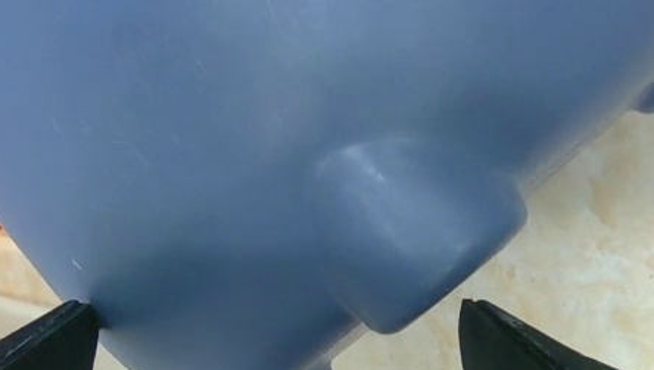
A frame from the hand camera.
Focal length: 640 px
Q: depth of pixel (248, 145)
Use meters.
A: Estimated at 0.112 m.
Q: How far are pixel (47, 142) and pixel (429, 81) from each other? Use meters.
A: Straight line: 0.076 m.
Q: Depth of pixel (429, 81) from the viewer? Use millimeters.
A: Its depth is about 107 mm.
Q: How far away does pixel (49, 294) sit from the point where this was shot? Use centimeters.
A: 45.0 cm, roughly.
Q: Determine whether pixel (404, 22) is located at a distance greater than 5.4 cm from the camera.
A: Yes.
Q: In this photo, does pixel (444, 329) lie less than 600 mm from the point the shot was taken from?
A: Yes.
